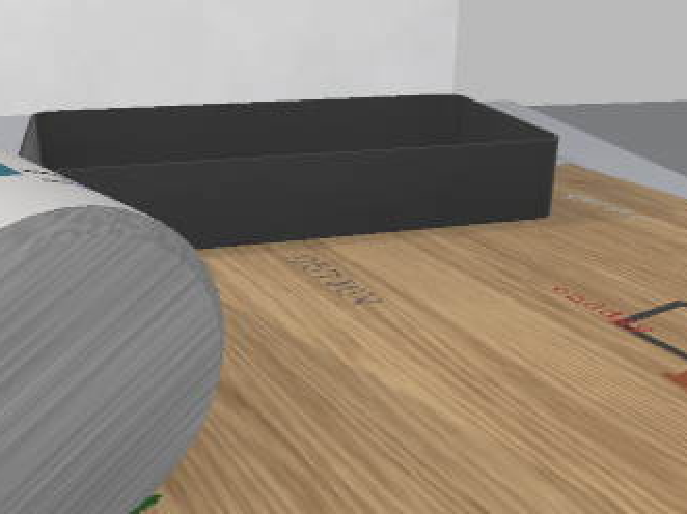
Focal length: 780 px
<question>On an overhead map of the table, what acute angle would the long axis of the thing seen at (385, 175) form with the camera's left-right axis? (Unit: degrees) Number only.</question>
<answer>17</answer>
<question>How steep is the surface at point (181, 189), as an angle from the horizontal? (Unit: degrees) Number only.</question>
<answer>90</answer>
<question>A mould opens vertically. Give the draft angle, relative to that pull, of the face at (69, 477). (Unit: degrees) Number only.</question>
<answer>0</answer>
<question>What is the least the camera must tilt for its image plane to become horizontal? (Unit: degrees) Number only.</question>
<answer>68</answer>
